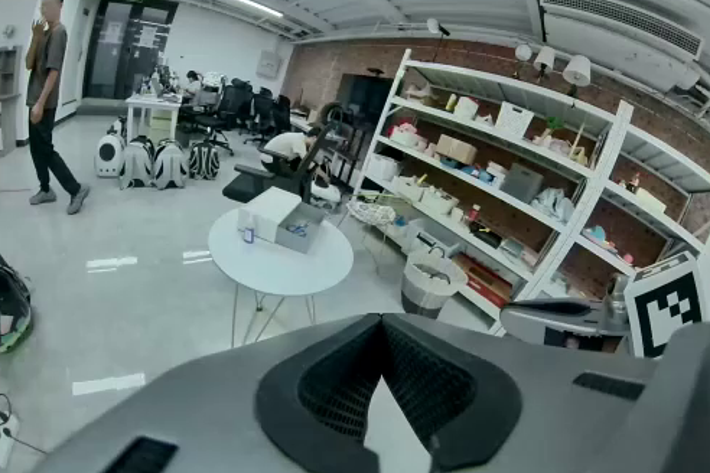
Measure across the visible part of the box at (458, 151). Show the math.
Physical size ≈ 32.0 cm
Edge pixels: (437, 142), (473, 157)
Apparent size = √((473 - 437)² + (157 - 142)²) = 39 px
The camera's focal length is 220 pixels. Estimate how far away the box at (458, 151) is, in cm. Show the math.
Depth = focal length × physical size / apparent size = 220 × 32.0 / 39 = 180.5 cm
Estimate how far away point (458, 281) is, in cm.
140.8
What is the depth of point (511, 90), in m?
1.496
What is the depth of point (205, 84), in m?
2.956
